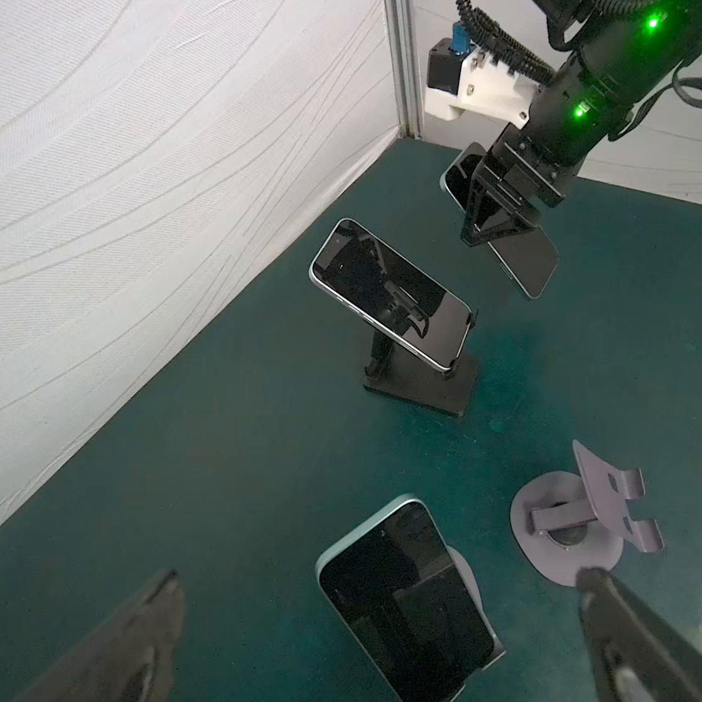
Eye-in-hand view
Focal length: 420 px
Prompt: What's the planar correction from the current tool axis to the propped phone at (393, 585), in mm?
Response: right 11, down 134

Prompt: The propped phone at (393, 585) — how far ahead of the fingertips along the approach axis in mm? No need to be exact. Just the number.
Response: 101

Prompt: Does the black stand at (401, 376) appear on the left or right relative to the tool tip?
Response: right

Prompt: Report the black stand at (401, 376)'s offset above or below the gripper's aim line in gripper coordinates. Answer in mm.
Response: down 137

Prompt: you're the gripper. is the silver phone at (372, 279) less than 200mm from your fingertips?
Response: no

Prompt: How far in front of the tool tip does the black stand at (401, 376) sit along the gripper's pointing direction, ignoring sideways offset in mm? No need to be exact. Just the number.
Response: 337

